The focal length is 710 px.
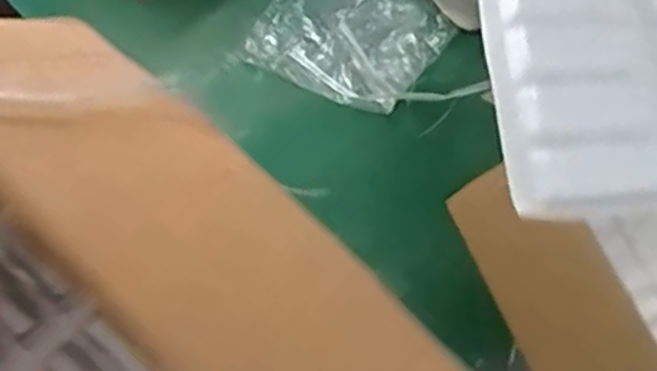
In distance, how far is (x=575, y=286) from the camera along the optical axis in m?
0.934

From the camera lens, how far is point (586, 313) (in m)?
0.928

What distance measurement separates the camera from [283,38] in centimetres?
136.9

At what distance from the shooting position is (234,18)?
1.395 meters

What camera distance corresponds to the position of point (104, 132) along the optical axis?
16.91 inches

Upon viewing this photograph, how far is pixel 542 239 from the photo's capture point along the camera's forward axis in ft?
3.150

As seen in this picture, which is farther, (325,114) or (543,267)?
(325,114)

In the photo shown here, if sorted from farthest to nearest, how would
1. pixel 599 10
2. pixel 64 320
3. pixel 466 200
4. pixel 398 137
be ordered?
pixel 398 137 > pixel 466 200 > pixel 64 320 > pixel 599 10

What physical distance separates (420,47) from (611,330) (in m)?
0.663

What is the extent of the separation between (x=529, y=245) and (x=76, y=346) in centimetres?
62.1

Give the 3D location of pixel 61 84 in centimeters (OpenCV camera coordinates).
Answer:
(-16.8, -6.3, 44.3)

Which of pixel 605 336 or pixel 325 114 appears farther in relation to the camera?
pixel 325 114

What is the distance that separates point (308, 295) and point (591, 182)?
0.197m

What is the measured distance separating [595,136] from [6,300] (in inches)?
19.50

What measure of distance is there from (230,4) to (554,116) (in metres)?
1.047

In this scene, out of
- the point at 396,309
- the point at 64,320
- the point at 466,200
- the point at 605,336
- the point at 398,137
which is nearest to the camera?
the point at 396,309

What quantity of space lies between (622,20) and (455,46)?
85.3cm

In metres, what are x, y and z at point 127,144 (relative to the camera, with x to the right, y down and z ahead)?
(-0.124, -0.025, 0.435)

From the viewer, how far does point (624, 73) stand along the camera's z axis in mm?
495

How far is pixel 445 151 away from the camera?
1.294 meters

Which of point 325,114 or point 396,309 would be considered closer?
point 396,309

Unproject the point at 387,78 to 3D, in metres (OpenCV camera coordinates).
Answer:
(0.110, -0.201, 1.326)

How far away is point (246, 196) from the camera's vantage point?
461mm
